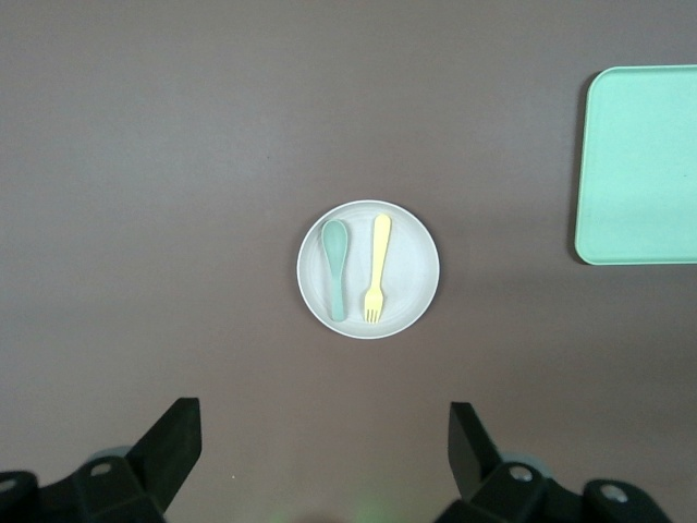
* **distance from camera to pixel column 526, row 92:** 56.9 centimeters.
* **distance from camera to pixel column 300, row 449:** 66.6 centimeters.
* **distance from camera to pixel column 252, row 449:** 66.7 centimeters.
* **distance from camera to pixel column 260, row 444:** 66.5 centimeters.
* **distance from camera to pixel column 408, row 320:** 61.4 centimeters.
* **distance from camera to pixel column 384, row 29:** 55.6 centimeters.
